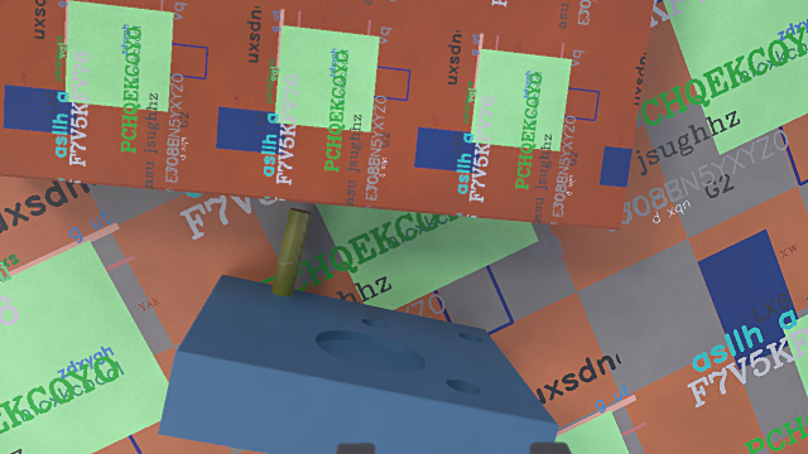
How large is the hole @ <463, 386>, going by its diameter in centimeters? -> 1
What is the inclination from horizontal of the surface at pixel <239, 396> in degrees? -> 0
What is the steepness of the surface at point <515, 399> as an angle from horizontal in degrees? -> 90
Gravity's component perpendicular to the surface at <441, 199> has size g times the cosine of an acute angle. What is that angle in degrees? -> 0
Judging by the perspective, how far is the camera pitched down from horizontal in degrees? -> 79
